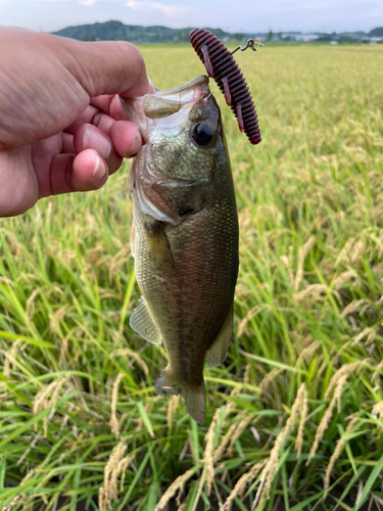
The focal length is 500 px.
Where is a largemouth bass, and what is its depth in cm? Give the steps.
Pixel: (184, 235)
Edge pixels: (178, 88), (199, 422)
Size in the image = sqrt((199 - 178)**2 + (422 - 88)**2) = 335 px
Actual size ~ 23.8 cm
Distance from the camera = focal length * actual size / size in the image = 500 * 23.8 / 335 = 35.5 cm
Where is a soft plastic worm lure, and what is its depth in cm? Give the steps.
Pixel: (228, 79)
Edge pixels: (201, 29), (259, 141)
Size in the image = sqrt((259 - 201)**2 + (141 - 29)**2) = 126 px
Actual size ~ 7.6 cm
Distance from the camera = focal length * actual size / size in the image = 500 * 7.6 / 126 = 30.2 cm
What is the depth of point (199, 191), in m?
0.348
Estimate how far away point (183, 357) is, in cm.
38.8
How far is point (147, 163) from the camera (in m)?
0.358
